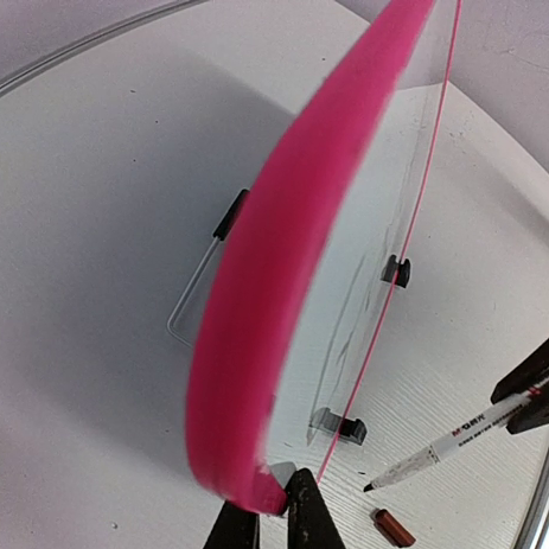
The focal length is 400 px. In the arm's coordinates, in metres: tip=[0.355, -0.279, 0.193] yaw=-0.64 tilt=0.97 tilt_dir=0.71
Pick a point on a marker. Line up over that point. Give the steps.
Marker: pixel (497, 415)
Where the gripper would land: (196, 474)
Error right in the picture: about 0.095 m
Error up in the picture: about 0.018 m
Picture right, in the arm's axes = (cos(yaw), sin(yaw)) = (cos(-0.64), sin(-0.64)) = (0.802, -0.597)
Picture up, in the arm's axes = (-sin(yaw), cos(yaw)) = (0.597, 0.802)
Move = error right * picture right + error up * picture up = 0.095 * (0.802, -0.597) + 0.018 * (0.597, 0.802) = (0.087, -0.042) m
Target = tip + move = (0.355, -0.279) + (0.087, -0.042) = (0.442, -0.321) m
Length of the move = sqrt(0.087^2 + (-0.042)^2) = 0.097 m
Lined up already (within 0.02 m)? 0.097 >= 0.02, so no
